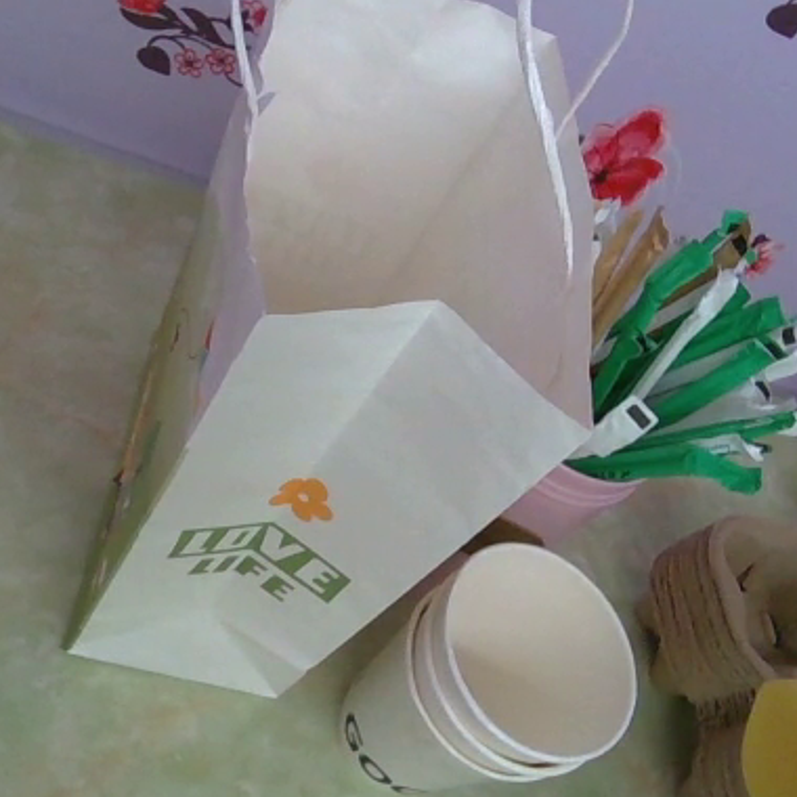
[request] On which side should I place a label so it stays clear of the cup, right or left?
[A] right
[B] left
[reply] B
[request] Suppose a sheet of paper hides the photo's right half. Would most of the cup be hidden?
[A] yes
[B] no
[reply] A
